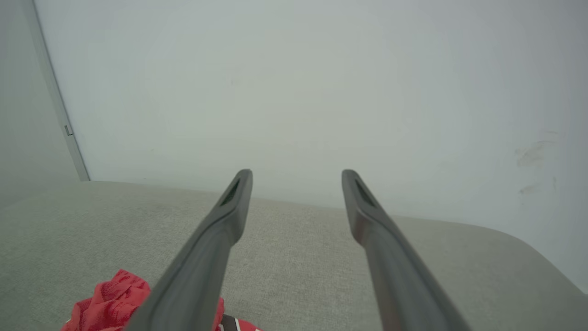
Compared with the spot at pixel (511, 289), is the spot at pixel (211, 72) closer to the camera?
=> no
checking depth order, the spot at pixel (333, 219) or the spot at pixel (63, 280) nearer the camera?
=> the spot at pixel (63, 280)
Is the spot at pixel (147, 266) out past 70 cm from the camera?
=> no
